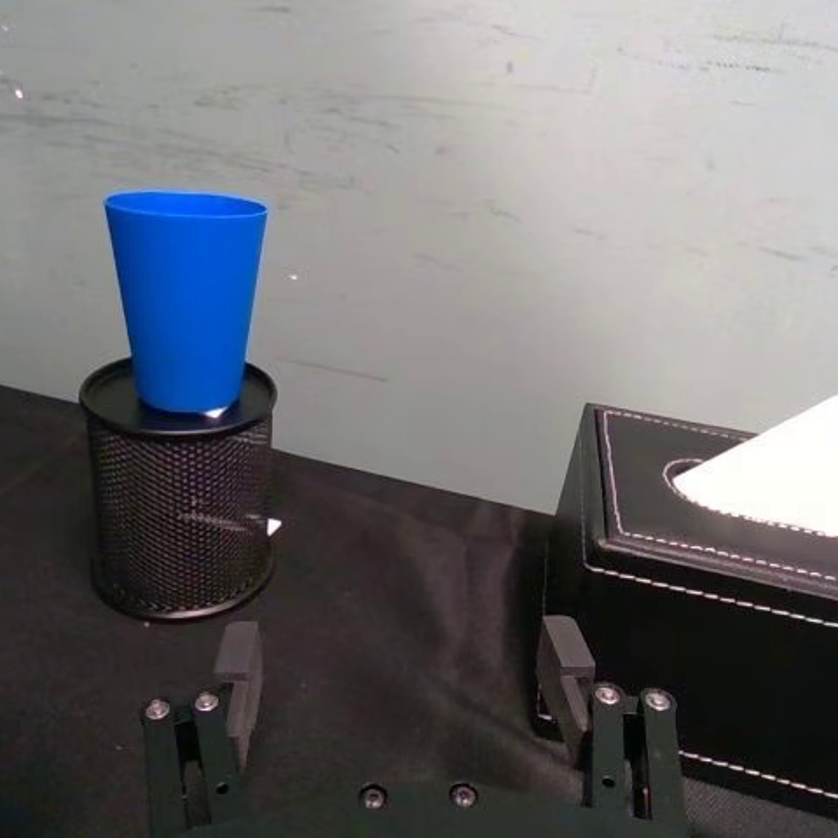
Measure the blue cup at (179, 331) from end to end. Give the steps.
Actual span ≈ 9.4 cm
Edge pixels: (176, 411), (186, 193)
Apparent span = sqrt((186 - 176)^2 + (411 - 193)^2) = 218 px
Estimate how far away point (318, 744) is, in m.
0.256
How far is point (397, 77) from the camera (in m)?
0.593
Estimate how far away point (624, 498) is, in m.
0.263
